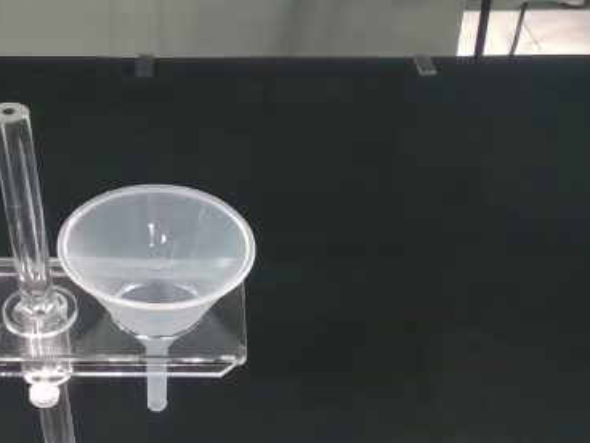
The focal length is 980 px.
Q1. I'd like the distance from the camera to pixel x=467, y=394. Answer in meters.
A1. Looks like 0.674 m.

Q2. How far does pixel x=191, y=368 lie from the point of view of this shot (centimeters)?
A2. Somewhere near 44.0 cm.

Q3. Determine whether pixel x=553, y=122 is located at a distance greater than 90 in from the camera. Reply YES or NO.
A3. NO

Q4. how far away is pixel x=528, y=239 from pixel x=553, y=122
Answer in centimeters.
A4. Approximately 19.5 cm.

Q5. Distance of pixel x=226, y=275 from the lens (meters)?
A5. Depth: 0.444 m.

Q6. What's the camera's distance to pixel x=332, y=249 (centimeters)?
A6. Looks like 79.4 cm.

